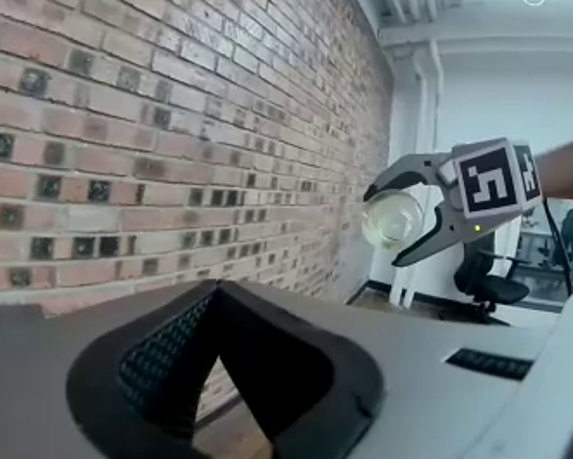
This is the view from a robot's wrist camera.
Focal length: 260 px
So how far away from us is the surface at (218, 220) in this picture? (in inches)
29.9 in.

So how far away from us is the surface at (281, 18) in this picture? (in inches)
29.5 in.

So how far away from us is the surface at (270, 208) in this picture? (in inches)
38.7 in.

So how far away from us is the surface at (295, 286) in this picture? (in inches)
53.7 in.

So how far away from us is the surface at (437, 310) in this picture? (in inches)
103.9 in.

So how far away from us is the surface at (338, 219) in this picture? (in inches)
66.3 in.

